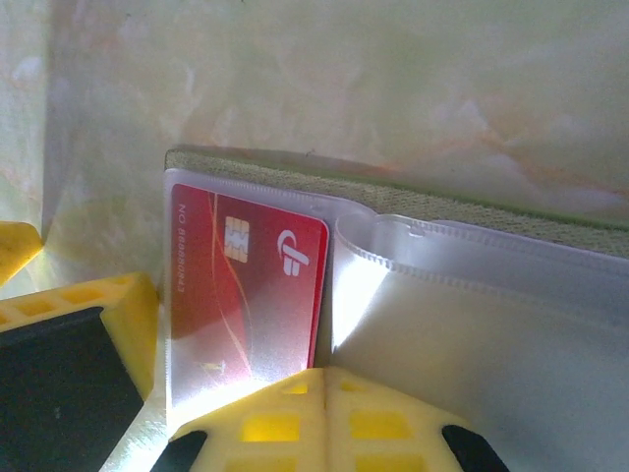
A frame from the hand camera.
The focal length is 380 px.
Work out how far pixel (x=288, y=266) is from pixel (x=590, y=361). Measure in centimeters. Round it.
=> 7 centimeters
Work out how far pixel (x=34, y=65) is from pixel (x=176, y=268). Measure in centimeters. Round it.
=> 12 centimeters
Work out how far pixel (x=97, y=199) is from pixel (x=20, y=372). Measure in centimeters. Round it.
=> 9 centimeters
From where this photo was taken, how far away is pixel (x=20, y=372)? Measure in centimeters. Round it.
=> 8 centimeters
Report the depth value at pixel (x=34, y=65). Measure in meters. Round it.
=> 0.16 meters
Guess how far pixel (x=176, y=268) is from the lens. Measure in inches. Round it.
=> 5 inches
